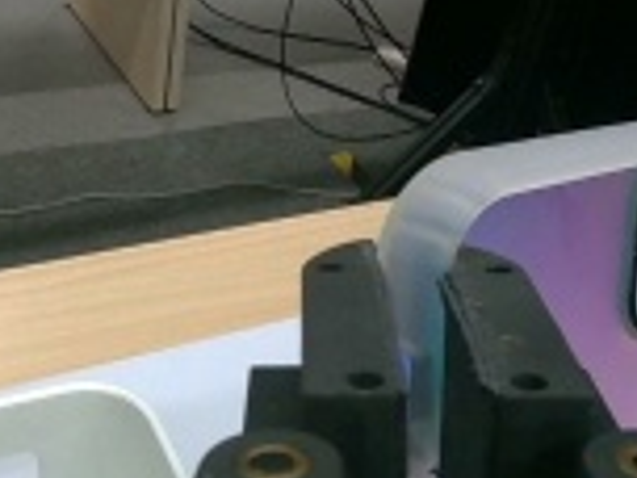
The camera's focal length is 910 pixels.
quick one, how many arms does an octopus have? An octopus has eight arms.
farther from camera: the spot at pixel (236, 278) or the spot at pixel (119, 425)? the spot at pixel (236, 278)
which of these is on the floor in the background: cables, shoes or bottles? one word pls Cables
Find out if the case at (613, 257) is farther than 30 cm from the camera
Reply YES or NO. NO
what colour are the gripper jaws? The gripper jaws are black.
Compared with the spot at pixel (530, 85), is the spot at pixel (119, 433) closer to the camera? Reply YES or NO. YES
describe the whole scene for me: Two gripper fingers are in the foreground, next to the rounded, pale rim of an object with a purple-pink surface inside it. Below and to the left are a white surface, a light wood edge and part of a pale rounded item. Behind that is a grey floor with loose dark cables and a wooden panel.
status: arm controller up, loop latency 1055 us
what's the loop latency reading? The loop latency is 1055 us.
Using depth, how far is the spot at pixel (232, 27) from the case at (613, 257) (centimetres)? Round it. 205 cm
